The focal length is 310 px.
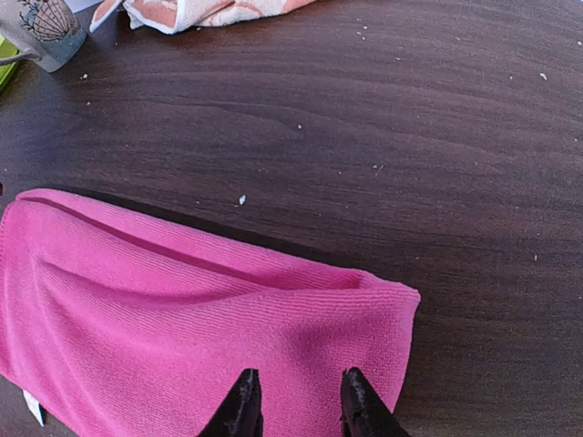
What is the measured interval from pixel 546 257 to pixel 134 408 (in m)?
0.223

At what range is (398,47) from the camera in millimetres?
182

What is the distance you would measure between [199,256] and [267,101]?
0.339ft

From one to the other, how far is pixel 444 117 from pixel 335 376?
148mm

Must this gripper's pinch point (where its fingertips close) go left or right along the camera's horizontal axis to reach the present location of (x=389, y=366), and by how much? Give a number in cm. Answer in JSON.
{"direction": "right", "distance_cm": 3.2}

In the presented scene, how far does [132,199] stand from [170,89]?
3.54 inches

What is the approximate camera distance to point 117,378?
0.125 meters

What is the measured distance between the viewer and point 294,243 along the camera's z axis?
0.497 feet

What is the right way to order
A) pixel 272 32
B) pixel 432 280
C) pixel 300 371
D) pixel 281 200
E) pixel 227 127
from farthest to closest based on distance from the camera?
pixel 272 32 > pixel 227 127 > pixel 281 200 > pixel 432 280 > pixel 300 371

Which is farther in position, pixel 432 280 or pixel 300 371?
pixel 432 280

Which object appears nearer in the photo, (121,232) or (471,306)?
(471,306)

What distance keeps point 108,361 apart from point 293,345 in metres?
0.103

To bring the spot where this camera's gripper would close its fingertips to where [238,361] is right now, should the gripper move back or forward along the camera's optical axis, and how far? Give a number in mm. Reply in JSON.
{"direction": "forward", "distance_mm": 25}

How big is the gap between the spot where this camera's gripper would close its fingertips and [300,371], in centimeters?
1.9

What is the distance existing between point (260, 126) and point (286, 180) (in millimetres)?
42

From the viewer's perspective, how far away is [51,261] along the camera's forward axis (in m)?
0.164

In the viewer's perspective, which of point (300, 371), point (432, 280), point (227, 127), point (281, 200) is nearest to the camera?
point (300, 371)

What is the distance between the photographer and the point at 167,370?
0.124 m

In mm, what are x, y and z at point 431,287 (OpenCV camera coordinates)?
(63, 33, 132)

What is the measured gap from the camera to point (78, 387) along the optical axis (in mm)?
128

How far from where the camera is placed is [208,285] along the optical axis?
0.452ft

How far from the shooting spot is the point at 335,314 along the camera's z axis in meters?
0.109

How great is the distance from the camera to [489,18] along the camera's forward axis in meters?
0.181

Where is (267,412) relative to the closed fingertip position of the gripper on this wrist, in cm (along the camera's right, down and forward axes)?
(-1.4, 2.7, 1.9)

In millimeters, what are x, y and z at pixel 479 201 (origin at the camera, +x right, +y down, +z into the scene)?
(95, -8, 140)

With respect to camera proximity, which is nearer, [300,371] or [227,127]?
[300,371]

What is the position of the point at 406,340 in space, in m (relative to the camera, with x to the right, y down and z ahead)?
(0.041, 0.046, 0.103)
